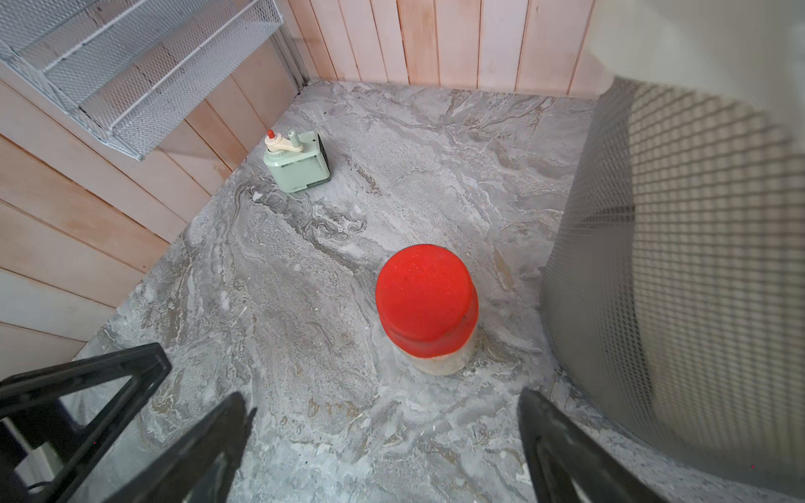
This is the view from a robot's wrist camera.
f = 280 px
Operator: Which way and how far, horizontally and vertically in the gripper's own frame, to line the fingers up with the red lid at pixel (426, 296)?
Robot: right: 2.4 cm; down: 2.0 cm
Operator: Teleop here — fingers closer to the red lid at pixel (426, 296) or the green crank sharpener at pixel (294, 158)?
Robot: red lid
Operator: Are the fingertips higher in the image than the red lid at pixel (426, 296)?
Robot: no
